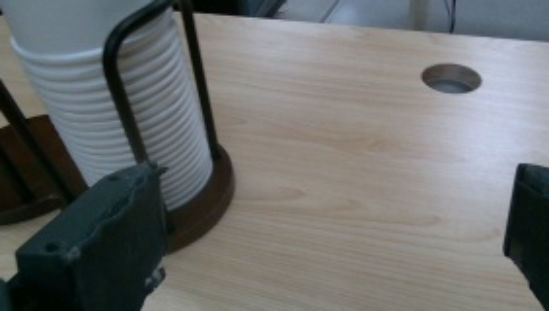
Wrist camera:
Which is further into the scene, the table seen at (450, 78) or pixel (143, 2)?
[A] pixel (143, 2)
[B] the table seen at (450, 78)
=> [B]
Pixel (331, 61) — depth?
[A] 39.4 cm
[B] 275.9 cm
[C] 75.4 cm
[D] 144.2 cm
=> [A]
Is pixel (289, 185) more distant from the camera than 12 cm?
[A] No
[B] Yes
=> [B]
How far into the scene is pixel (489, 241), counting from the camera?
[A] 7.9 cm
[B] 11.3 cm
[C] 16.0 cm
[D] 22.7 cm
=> [D]
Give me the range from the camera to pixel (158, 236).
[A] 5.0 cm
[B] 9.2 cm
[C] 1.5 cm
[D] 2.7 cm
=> [B]
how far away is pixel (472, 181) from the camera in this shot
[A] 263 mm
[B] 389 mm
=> [A]
